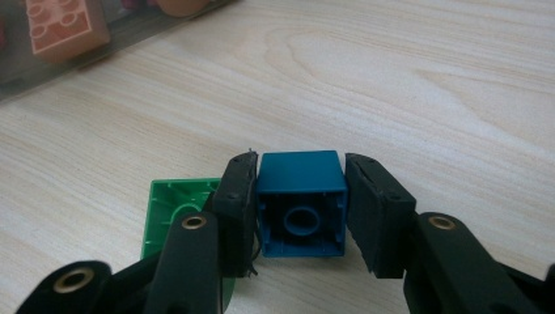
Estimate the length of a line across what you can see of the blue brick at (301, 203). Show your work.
Physical size ≈ 3.6 cm
Opposite edges: (301, 152), (301, 255)
Size in pixels = 255 - 152 = 103 px
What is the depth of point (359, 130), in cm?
13.5
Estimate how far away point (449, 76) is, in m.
0.14
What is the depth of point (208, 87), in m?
0.15
